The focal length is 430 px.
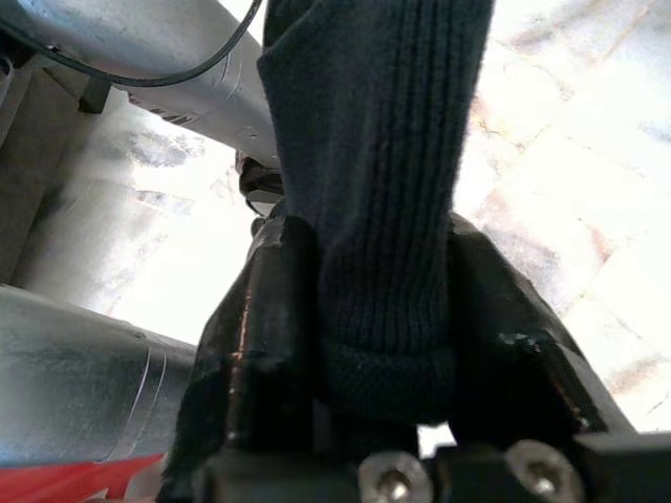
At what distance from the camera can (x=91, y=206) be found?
93.2cm

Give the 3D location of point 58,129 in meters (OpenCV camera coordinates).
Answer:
(-0.608, -0.258, 0.917)

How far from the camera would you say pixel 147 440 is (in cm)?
24.7

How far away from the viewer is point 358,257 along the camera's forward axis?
0.202ft

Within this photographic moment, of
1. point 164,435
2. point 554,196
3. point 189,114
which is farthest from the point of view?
point 554,196

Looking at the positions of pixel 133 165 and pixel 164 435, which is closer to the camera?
pixel 164 435

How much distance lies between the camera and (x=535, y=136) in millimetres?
877

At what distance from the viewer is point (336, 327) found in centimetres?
6.4

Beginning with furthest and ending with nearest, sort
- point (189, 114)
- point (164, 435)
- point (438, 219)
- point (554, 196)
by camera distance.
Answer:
point (554, 196)
point (189, 114)
point (164, 435)
point (438, 219)

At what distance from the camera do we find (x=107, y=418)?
0.22 m

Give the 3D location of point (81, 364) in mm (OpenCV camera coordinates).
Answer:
(-125, 58, 206)

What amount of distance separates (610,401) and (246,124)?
0.32 meters

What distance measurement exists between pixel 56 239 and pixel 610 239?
1.12m

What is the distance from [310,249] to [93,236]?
97.8 centimetres

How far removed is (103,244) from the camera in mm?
894

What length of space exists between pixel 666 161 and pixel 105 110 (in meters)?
1.24

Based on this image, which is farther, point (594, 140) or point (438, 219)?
point (594, 140)

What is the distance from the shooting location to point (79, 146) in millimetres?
1004

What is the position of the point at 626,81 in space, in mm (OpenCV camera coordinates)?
(626, -357, 899)

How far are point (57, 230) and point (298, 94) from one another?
3.360ft

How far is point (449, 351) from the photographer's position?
0.206 feet

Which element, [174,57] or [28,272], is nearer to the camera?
[174,57]

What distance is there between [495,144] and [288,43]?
0.88 meters
